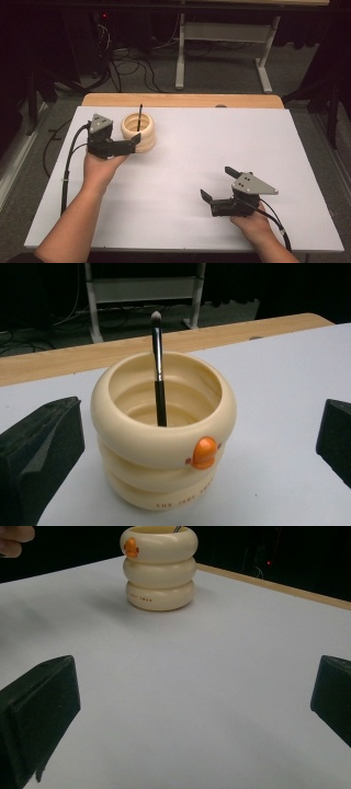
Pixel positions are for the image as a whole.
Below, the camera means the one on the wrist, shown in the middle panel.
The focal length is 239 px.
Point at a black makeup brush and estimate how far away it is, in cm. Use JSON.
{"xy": [158, 369], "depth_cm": 18.6}
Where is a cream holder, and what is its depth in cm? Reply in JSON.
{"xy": [164, 432], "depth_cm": 13.6}
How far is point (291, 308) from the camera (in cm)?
134.6
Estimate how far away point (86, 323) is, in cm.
181.6
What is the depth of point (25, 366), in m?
0.346
